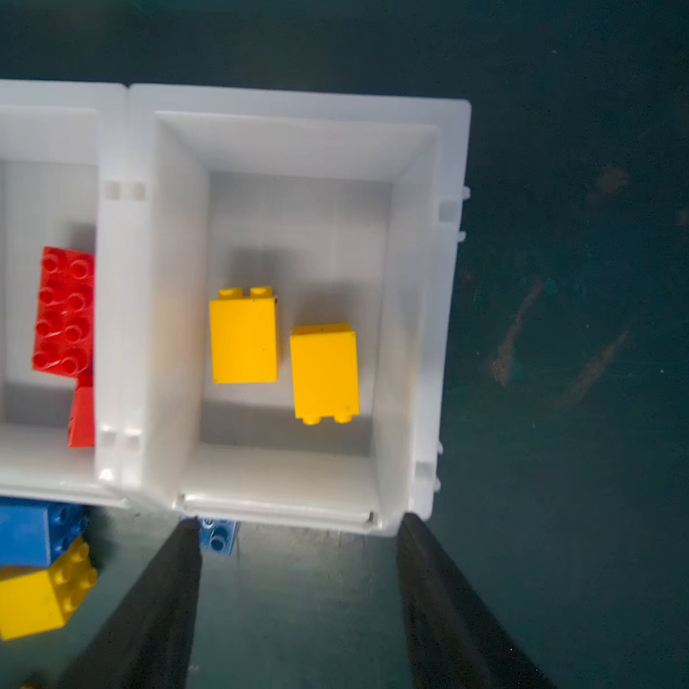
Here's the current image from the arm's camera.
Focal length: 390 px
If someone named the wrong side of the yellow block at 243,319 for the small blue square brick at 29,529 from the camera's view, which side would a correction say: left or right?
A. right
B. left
B. left
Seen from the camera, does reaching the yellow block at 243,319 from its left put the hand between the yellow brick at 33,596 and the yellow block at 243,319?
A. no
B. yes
B. yes
